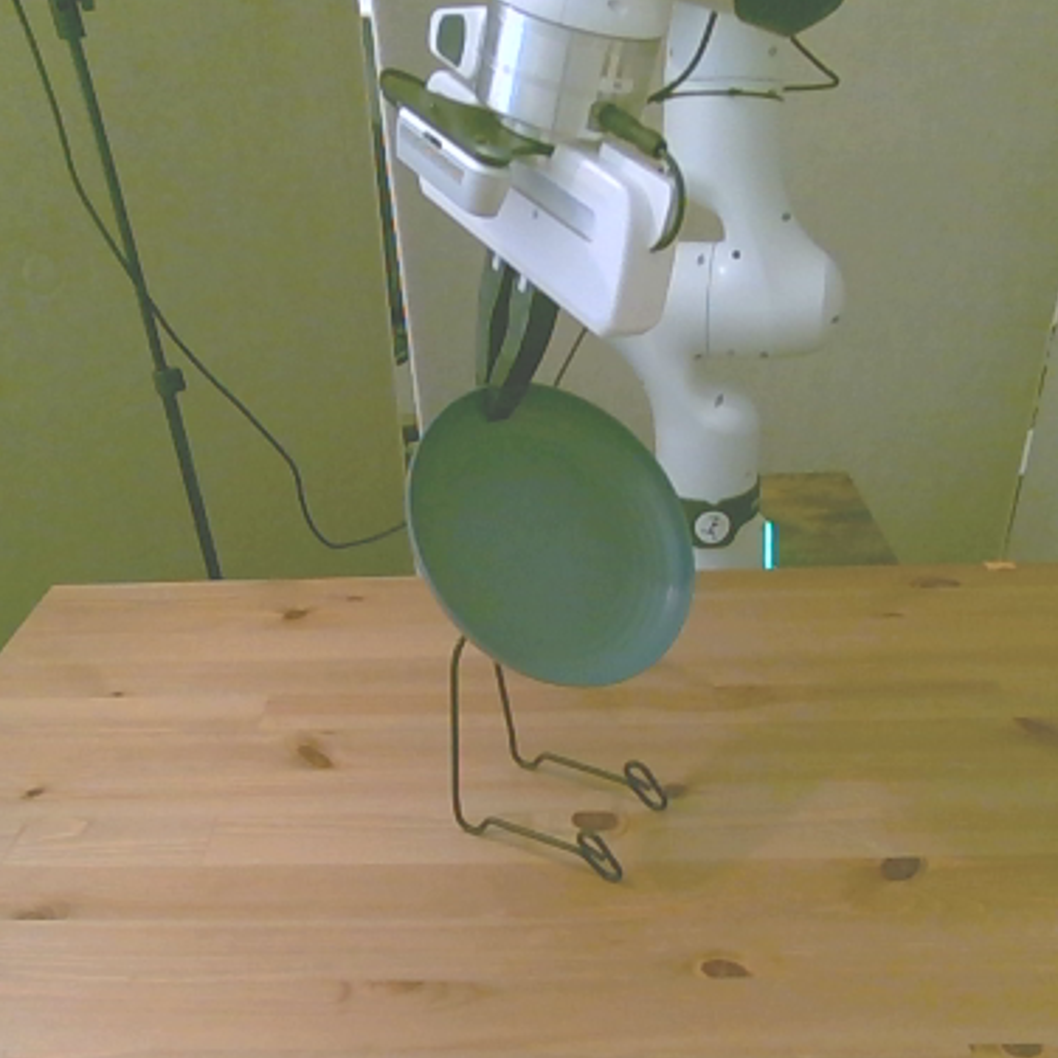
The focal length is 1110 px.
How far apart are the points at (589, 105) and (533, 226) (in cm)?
6.9
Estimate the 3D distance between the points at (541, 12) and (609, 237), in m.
0.102
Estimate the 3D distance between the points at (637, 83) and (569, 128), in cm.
3.9
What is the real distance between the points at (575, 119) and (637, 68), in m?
0.037
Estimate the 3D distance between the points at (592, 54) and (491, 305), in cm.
15.7
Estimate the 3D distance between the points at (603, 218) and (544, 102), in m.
0.060
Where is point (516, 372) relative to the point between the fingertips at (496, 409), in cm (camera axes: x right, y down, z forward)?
1.3, -1.5, -2.9
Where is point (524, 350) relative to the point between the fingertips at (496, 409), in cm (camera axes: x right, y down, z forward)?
1.8, -2.5, -4.1
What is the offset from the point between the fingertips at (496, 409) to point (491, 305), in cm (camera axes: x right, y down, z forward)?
-0.2, -5.1, -4.2
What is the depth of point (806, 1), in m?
0.560
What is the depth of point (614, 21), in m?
0.507
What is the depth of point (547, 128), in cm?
53.4
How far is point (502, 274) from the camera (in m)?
0.623
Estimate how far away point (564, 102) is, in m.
0.526
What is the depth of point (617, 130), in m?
0.529
